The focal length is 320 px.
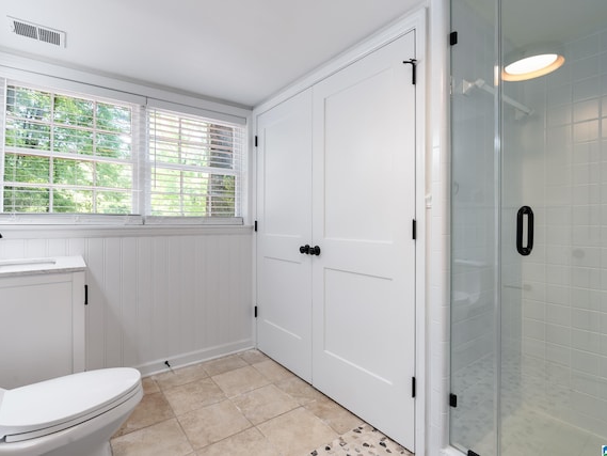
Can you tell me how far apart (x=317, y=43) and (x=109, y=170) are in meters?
1.73

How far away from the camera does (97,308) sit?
2.21 metres

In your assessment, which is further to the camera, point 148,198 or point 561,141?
point 148,198

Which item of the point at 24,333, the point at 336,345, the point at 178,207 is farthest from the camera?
the point at 178,207

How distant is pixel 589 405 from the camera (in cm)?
147

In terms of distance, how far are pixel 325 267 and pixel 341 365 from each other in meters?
0.65

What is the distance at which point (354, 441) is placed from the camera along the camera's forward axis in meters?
1.75

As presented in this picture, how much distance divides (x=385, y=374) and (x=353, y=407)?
0.38 meters

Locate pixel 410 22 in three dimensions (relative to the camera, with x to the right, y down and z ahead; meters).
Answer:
(0.55, -1.06, 1.66)

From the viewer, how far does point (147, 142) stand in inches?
96.2

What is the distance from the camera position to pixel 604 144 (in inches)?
56.6

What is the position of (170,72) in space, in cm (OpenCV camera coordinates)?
(-97, -113, 225)

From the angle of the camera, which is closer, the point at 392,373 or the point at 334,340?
the point at 392,373

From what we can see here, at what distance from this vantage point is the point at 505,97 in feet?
5.07

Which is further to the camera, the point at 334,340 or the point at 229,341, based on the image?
the point at 229,341

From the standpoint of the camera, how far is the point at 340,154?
208cm

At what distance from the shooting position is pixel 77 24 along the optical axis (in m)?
1.67

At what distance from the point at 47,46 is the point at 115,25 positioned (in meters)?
0.57

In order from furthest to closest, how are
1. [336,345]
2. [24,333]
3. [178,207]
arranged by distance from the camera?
[178,207] → [336,345] → [24,333]

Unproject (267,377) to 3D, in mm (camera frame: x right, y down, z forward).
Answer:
(-285, 1156, 2434)

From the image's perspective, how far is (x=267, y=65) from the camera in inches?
86.7

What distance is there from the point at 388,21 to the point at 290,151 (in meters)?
1.09

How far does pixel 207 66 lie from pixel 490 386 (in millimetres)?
2538
